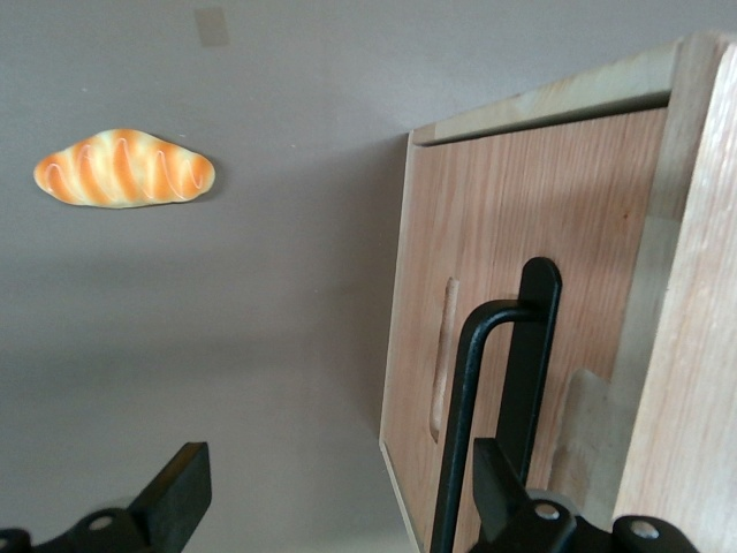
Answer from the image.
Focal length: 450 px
**Question:** Give me the depth of the black slot handle located at (532, 369). Measure in m. Digits only.
**Answer:** 0.197

**Question:** Guess how far the point at (673, 319) is from the lens. Measure in m. Digits only.
**Answer:** 0.132

**Question:** Distance of the black slot handle located at (532, 369) relative to the point at (139, 389)? Measure in m. Digits only.
**Answer:** 0.390

**Question:** distance from camera to the point at (139, 389)? Measure in m. Digits only.
**Answer:** 0.438

**Question:** If you measured straight from the point at (673, 319) to the point at (500, 159) with a ruler, what would you get? Measure in m. Digits only.
**Answer:** 0.133

